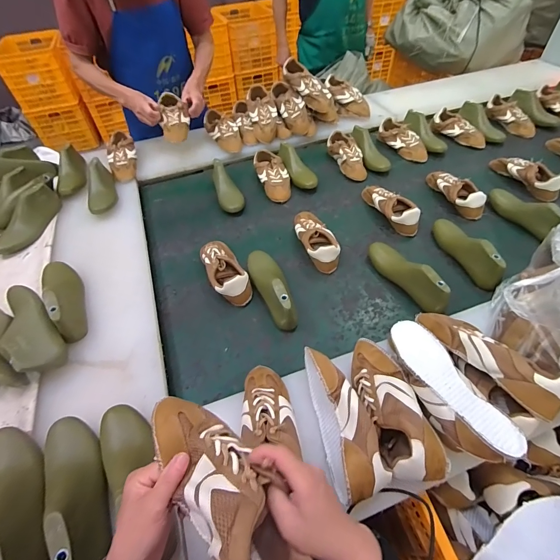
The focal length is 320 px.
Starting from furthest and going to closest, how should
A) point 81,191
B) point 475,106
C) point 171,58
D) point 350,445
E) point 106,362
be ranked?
1. point 475,106
2. point 171,58
3. point 81,191
4. point 106,362
5. point 350,445

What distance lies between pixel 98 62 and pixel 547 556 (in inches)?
66.83

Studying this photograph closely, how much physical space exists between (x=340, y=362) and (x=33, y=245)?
851 millimetres

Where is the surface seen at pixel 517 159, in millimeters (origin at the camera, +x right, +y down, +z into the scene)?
(751, -379, 1022)

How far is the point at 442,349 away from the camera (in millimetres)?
535

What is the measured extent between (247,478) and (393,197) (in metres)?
0.813

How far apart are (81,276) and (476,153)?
1322 mm

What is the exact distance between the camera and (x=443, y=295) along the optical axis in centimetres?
68.6

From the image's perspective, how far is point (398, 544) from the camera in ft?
2.533

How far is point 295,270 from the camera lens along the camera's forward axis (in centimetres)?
84.6

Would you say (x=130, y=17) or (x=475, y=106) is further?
(x=475, y=106)

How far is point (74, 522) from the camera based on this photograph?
418 millimetres

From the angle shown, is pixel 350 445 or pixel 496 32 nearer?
pixel 350 445

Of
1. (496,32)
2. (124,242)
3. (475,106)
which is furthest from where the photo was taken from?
(496,32)

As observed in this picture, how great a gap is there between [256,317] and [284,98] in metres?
0.890

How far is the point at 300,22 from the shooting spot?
1702 millimetres

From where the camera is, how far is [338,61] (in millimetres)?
1669

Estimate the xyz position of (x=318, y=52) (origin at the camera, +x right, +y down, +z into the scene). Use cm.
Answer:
(19.7, -117.1, 166.7)

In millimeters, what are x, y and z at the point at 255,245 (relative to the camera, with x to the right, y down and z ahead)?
(-69, -98, 911)

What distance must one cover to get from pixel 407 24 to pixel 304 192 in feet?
4.021

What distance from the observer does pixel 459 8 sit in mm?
1465

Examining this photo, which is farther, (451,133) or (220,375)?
(451,133)

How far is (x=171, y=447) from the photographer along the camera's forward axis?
0.340 m
